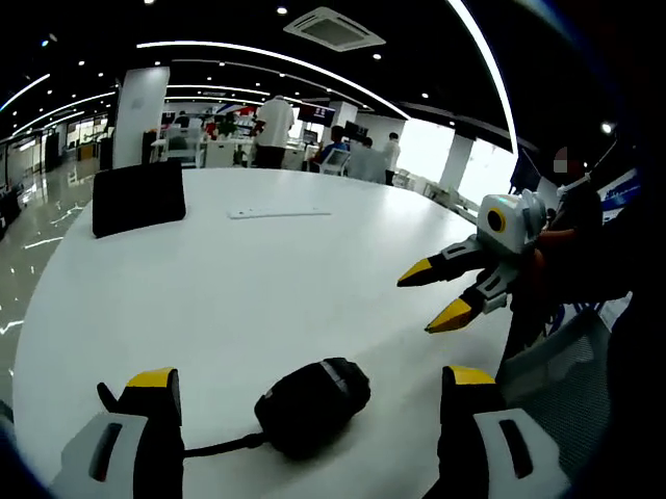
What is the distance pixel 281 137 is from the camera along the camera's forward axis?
2606 mm

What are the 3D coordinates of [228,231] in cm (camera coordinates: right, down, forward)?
(-18.6, -6.5, 41.4)

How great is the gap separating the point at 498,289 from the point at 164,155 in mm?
3382

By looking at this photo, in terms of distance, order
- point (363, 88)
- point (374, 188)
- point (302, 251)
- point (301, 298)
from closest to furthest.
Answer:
point (301, 298), point (302, 251), point (374, 188), point (363, 88)

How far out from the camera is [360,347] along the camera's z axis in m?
0.26

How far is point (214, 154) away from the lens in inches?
108.15

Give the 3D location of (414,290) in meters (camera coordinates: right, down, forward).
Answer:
(0.180, 0.052, 0.397)

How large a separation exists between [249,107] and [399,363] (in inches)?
268.48

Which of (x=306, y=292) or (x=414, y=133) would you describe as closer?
(x=306, y=292)

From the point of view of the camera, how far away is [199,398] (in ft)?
0.51

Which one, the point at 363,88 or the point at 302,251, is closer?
the point at 302,251

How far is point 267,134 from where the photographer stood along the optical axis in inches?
99.91

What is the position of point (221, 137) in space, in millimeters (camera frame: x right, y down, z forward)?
(-1684, -2120, 3008)

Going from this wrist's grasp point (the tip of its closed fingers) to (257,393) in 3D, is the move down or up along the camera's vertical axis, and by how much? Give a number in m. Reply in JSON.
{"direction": "down", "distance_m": 0.066}

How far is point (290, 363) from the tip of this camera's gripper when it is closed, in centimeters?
11.9

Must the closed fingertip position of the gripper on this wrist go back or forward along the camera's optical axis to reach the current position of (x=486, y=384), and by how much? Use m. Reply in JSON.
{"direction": "back", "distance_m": 0.051}

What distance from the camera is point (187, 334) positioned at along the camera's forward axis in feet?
0.68

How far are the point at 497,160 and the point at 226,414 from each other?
6.11m

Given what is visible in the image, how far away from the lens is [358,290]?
13.97 inches

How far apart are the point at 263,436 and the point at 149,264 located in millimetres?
299

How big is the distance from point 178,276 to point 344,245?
33.5 cm

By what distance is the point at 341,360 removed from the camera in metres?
0.15

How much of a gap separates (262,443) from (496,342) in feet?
1.41

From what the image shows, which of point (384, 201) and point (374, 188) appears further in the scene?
point (374, 188)

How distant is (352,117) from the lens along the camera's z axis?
5955 mm

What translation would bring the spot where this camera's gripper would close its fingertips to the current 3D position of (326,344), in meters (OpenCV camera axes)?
(0.002, 0.038, 0.135)

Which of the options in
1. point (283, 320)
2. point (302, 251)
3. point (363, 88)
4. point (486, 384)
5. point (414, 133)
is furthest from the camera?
point (414, 133)
